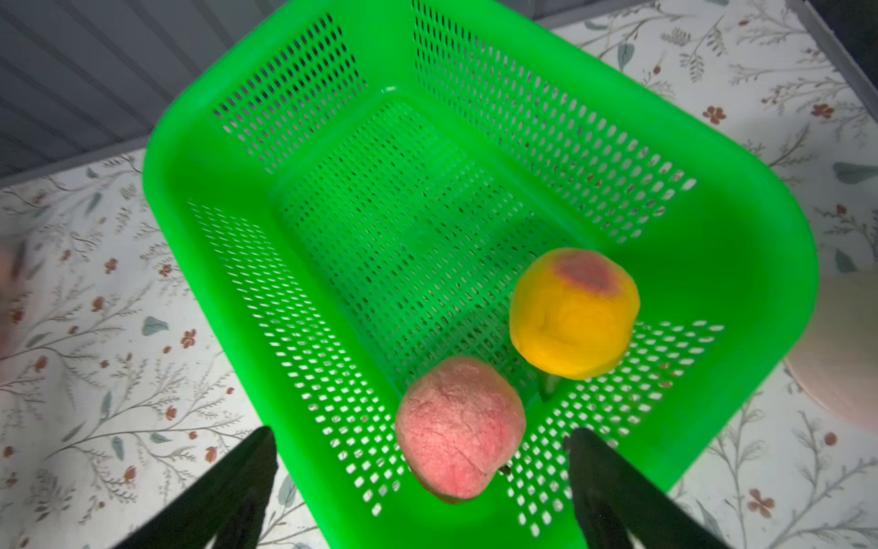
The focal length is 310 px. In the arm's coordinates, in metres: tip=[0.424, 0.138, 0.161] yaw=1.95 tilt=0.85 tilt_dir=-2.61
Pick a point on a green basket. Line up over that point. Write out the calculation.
Green basket: at (199, 157)
Where the gripper would land: (451, 427)
Gap right in the picture ≈ -0.198 m
Gap up in the picture ≈ 0.180 m
Picture right, in the arm's axes = (cos(yaw), sin(yaw)) = (cos(1.95), sin(1.95)) = (-0.370, 0.929)
Picture up, in the arm's axes = (-sin(yaw), cos(yaw)) = (-0.929, -0.370)
Move = gap right × picture right + gap up × picture up = -0.198 × (-0.370, 0.929) + 0.180 × (-0.929, -0.370) = (-0.094, -0.251) m
New position = tip + move = (0.424, 0.138) + (-0.094, -0.251) = (0.330, -0.113) m
Distance to move = √((-0.094)² + (-0.251)²) = 0.268 m
Lined up already (within 0.02 m)? 0.268 ≥ 0.02, so no
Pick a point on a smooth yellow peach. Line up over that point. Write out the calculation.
Smooth yellow peach: at (573, 314)
Where the gripper would land: (451, 427)
Gap right in the picture ≈ 0.067 m
Gap up in the picture ≈ 0.053 m
Picture right, in the arm's axes = (cos(yaw), sin(yaw)) = (cos(1.95), sin(1.95)) = (-0.370, 0.929)
Picture up, in the arm's axes = (-sin(yaw), cos(yaw)) = (-0.929, -0.370)
Move = gap right × picture right + gap up × picture up = 0.067 × (-0.370, 0.929) + 0.053 × (-0.929, -0.370) = (-0.074, 0.043) m
New position = tip + move = (0.424, 0.138) + (-0.074, 0.043) = (0.350, 0.181) m
Distance to move = √((-0.074)² + 0.043²) = 0.086 m
Lined up already (within 0.02 m)? 0.086 ≥ 0.02, so no
